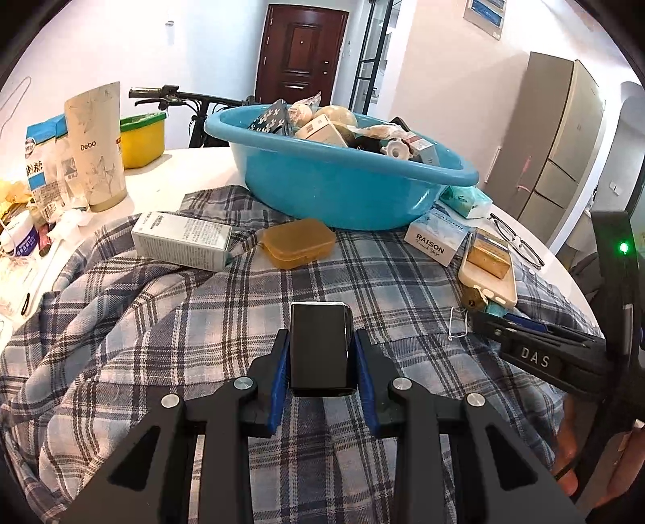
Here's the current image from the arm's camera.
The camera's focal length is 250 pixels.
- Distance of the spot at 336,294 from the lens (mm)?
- about 198mm
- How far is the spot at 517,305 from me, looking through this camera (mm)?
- about 222mm
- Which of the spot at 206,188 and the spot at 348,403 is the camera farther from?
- the spot at 206,188
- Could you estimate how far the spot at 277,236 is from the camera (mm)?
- about 209mm
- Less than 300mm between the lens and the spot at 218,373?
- yep
